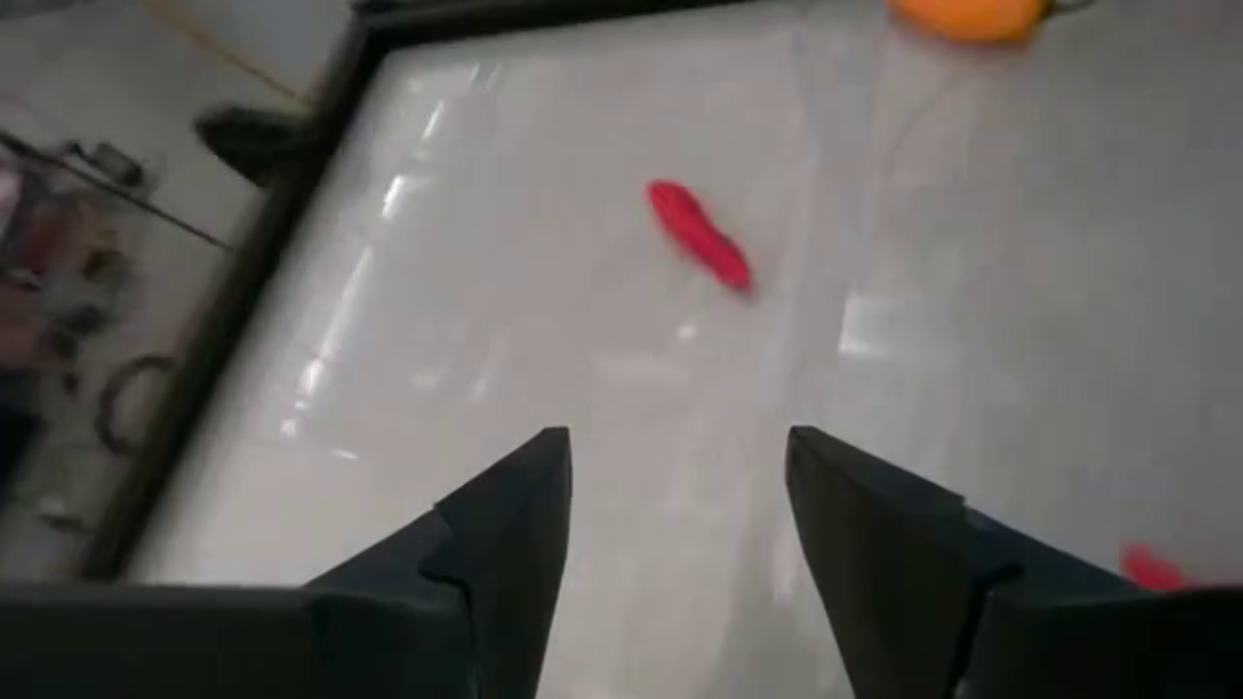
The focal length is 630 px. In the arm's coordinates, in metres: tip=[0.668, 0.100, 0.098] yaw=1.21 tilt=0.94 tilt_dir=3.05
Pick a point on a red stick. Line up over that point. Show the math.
Red stick: at (702, 233)
Going straight down, the gripper lands at: (761, 564)
Offset right in the image ≈ -0.006 m
Offset up in the image ≈ 0.109 m
Image right, in the arm's axes = (cos(yaw), sin(yaw)) = (cos(1.21), sin(1.21)) = (0.353, 0.936)
Image up, in the arm's axes = (-sin(yaw), cos(yaw)) = (-0.936, 0.353)
Move = offset right × image right + offset up × image up = -0.006 × (0.353, 0.936) + 0.109 × (-0.936, 0.353) = (-0.104, 0.033) m
Goal = tip + move = (0.668, 0.100) + (-0.104, 0.033) = (0.564, 0.133) m
Length of the move = √((-0.104)² + 0.033²) = 0.109 m
Lined up already (within 0.02 m)? 0.109 ≥ 0.02, so no
